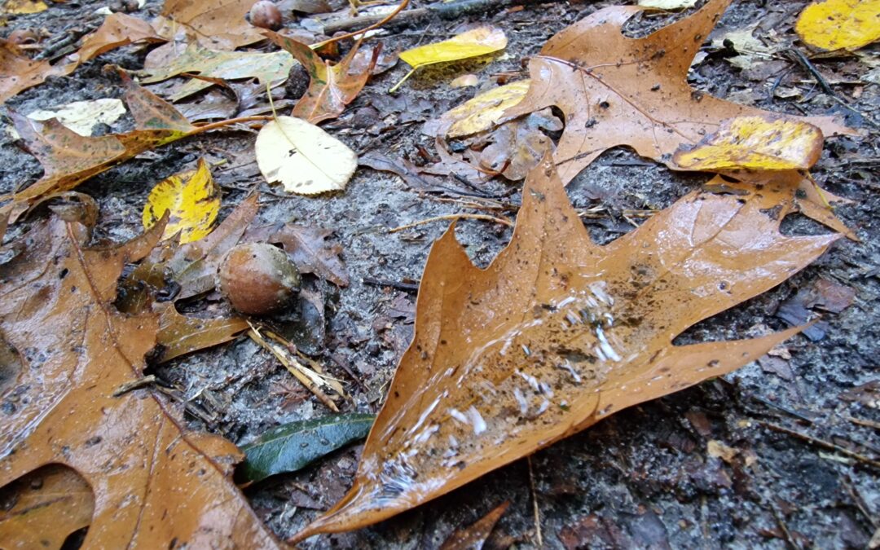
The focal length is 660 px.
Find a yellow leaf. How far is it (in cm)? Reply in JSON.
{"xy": [754, 146], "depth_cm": 15.9}
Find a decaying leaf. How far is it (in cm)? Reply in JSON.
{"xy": [561, 338], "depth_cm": 13.2}
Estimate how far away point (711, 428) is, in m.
0.13
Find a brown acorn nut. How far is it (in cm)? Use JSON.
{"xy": [257, 278], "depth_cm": 15.3}
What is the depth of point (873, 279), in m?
0.14
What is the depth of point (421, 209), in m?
0.19
